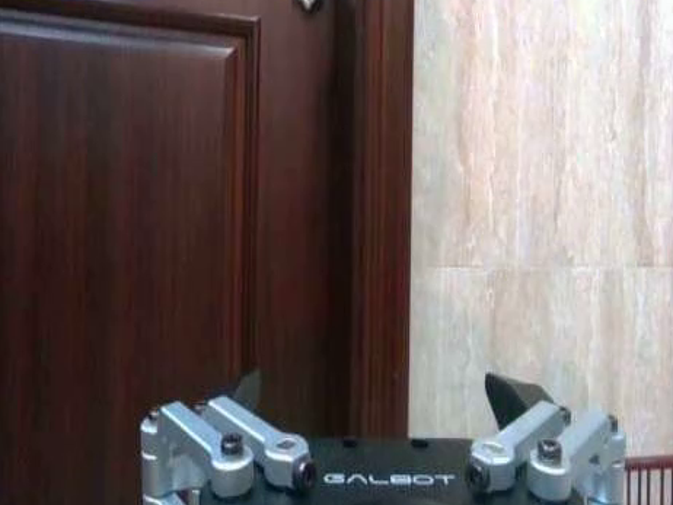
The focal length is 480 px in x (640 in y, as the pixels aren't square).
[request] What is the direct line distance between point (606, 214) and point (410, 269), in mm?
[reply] As the crow flies, point (606, 214) to point (410, 269) is 331 millimetres.
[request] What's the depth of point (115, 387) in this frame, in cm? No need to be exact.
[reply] Looking through the camera, point (115, 387) is about 64 centimetres away.
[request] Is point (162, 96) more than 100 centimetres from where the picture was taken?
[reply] No.
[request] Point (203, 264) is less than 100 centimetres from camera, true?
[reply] Yes.
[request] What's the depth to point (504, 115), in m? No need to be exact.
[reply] From the lens, point (504, 115) is about 0.65 metres away.
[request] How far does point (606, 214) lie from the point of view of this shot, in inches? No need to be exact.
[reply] From the viewpoint of this photo, point (606, 214) is 28 inches away.
